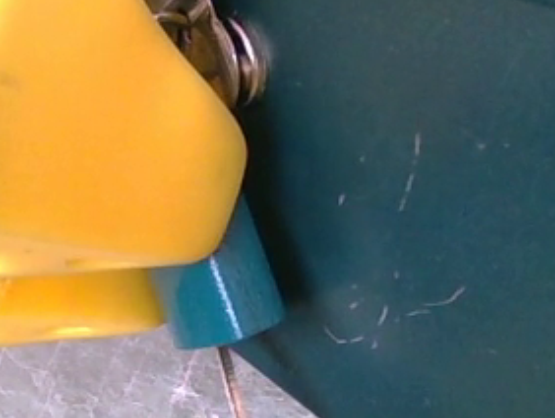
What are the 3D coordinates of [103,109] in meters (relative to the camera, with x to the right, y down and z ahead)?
(-0.016, -0.009, 0.069)

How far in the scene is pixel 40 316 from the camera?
0.307 feet

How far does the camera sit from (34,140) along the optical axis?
2.48 inches

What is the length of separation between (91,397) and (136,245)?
0.529ft

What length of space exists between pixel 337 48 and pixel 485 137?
19 mm

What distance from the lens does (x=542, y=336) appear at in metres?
0.082

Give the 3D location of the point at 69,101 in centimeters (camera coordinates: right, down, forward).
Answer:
(-1.8, -0.9, 6.6)

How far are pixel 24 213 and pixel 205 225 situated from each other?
0.024m

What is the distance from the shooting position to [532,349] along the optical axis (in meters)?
0.083

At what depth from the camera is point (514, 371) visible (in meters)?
0.085

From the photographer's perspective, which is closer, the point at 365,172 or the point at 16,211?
the point at 16,211

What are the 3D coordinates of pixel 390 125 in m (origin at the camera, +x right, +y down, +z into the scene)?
(0.012, -0.009, 0.083)

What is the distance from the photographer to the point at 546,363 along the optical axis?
0.270 feet

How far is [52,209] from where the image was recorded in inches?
2.55

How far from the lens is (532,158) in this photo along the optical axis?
0.075 metres

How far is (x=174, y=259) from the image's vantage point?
0.080 metres

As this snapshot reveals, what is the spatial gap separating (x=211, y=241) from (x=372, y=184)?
19mm

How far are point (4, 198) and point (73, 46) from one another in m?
0.015

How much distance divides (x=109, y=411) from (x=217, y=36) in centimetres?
15.2
